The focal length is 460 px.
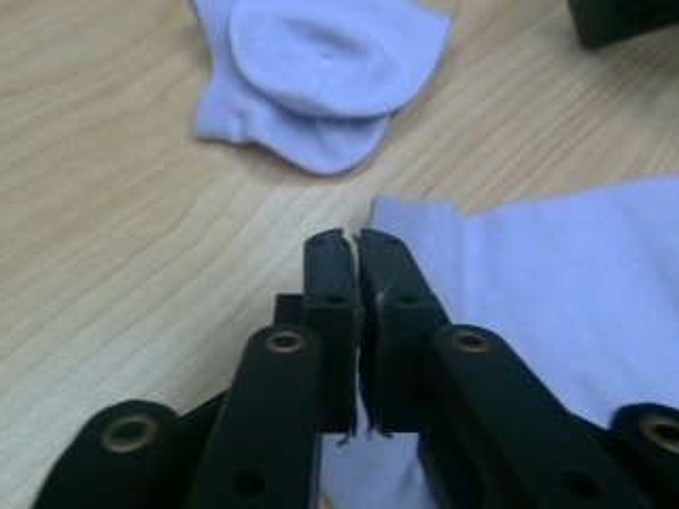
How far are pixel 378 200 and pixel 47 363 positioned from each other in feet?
0.377

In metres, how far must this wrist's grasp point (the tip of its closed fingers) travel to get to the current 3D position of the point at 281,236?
0.048

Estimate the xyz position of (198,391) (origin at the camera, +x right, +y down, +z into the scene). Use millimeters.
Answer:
(-40, 39, 129)

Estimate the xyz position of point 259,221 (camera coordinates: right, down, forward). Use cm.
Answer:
(-2.7, -1.1, 15.6)

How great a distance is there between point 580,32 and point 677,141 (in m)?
0.059

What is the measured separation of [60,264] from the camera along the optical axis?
142 mm

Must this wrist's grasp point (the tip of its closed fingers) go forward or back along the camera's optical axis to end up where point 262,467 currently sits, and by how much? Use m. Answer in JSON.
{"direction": "back", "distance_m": 0.064}

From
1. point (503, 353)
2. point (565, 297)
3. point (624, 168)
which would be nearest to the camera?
point (503, 353)

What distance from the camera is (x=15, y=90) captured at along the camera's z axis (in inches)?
6.84

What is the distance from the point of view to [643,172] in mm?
182

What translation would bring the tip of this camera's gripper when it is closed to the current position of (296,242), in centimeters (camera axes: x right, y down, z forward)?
(-1.6, -1.1, 4.0)

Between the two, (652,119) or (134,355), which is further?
(652,119)

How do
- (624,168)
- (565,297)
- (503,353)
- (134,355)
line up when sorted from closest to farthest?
(503,353)
(134,355)
(565,297)
(624,168)

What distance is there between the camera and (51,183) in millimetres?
155

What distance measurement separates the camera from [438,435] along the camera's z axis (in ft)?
0.242

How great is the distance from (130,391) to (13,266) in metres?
0.059

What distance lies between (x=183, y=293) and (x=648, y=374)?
5.64 inches

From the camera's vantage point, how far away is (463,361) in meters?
0.069

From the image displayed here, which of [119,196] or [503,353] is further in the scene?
[119,196]

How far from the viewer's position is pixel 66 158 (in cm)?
16.1

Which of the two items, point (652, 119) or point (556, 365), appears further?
point (652, 119)

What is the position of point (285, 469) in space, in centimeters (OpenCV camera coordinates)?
(-0.6, 2.4, 5.0)

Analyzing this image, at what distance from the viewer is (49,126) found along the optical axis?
0.167 metres

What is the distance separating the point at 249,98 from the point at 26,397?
0.119 metres

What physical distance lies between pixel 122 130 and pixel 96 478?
15.0 centimetres

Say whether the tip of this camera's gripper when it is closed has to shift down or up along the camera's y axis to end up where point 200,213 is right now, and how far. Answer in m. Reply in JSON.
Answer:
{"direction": "up", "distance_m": 0.022}

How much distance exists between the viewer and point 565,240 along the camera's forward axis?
162 mm
